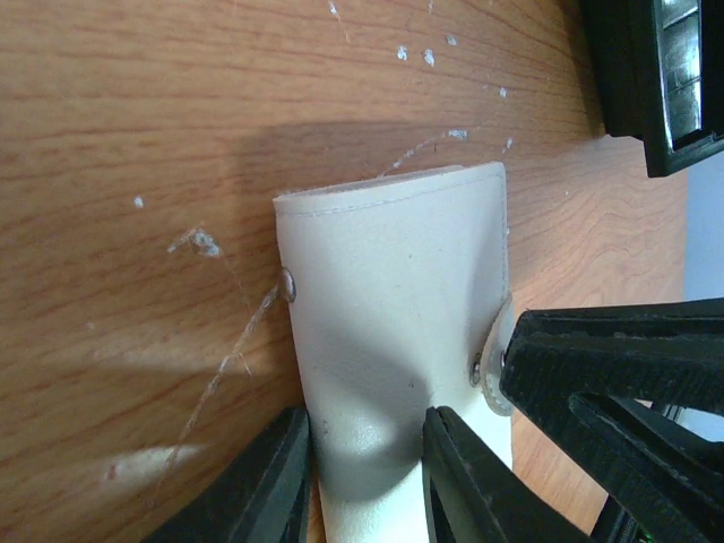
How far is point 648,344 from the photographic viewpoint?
8.4cm

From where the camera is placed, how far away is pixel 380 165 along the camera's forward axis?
0.367 ft

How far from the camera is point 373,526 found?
94 millimetres

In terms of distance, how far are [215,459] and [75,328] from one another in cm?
3.6

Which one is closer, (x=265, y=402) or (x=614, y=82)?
(x=265, y=402)

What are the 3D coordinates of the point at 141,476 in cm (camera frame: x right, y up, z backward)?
(-3.7, -3.4, -7.4)

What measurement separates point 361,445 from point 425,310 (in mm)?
30

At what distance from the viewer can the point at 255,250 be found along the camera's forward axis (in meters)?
0.087

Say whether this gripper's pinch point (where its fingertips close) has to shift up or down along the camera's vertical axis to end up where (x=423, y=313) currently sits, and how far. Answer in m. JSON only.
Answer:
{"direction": "up", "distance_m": 0.026}

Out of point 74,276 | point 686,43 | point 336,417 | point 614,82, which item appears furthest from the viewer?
point 614,82

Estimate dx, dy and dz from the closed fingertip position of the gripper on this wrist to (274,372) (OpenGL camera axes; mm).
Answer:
(-19, 14, 3)

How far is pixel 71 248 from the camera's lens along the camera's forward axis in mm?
64

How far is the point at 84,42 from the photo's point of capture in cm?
6.3

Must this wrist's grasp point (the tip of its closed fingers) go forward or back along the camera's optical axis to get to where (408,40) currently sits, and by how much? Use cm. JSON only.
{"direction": "forward", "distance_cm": 2.1}

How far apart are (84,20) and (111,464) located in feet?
0.221

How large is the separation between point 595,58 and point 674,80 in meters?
0.038

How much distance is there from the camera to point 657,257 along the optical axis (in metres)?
0.379

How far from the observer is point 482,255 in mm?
106

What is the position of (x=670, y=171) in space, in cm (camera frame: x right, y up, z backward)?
(15.4, 5.0, -21.7)

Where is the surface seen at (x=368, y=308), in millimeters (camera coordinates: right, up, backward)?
(2, -7, -83)

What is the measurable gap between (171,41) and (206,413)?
2.56 inches

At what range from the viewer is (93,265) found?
66mm

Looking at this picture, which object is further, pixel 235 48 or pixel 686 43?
pixel 686 43

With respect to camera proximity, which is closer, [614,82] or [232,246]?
[232,246]

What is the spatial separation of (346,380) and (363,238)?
2.8cm

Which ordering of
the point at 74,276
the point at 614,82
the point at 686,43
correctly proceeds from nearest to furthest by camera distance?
the point at 74,276 → the point at 686,43 → the point at 614,82

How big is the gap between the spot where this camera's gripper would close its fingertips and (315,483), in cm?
1.8
